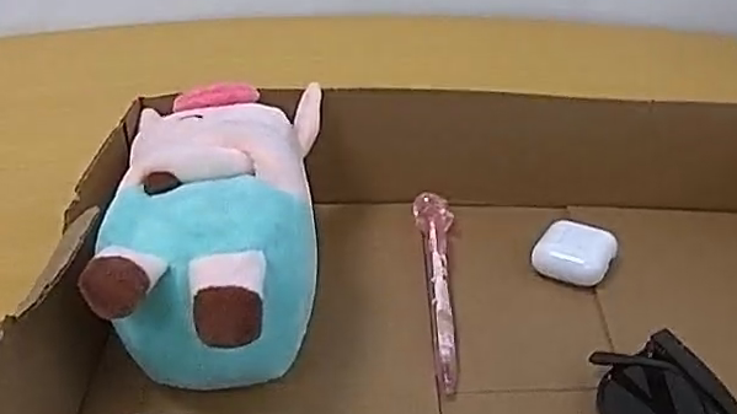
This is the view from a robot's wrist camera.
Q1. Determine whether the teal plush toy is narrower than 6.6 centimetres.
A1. no

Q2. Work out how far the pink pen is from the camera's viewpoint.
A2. 44.6 centimetres

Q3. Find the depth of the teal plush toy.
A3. 28.9 centimetres

